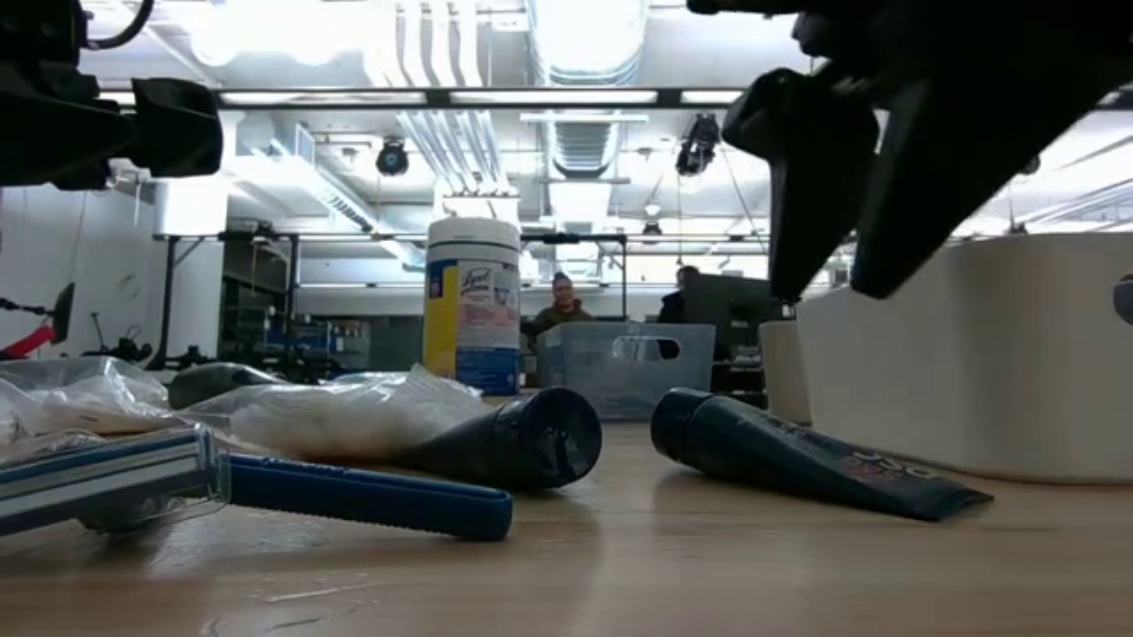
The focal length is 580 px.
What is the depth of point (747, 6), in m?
0.211
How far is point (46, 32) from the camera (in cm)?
32.8
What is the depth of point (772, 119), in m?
0.224
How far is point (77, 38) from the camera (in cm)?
34.1
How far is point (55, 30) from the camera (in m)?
0.331
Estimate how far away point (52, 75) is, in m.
0.345
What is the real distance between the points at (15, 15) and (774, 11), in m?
0.390
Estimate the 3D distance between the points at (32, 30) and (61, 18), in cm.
1.7
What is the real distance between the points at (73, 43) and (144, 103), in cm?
4.9
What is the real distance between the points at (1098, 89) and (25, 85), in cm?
47.7
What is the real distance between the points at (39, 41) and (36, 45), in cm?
0.3
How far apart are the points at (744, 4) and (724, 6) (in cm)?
0.7
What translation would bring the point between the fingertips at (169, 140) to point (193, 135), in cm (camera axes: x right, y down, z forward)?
-0.3, -1.1, 2.5
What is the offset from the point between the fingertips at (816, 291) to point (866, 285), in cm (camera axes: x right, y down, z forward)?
0.1, 0.0, -2.9
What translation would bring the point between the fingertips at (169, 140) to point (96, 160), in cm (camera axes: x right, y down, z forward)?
-2.2, 1.6, -2.1
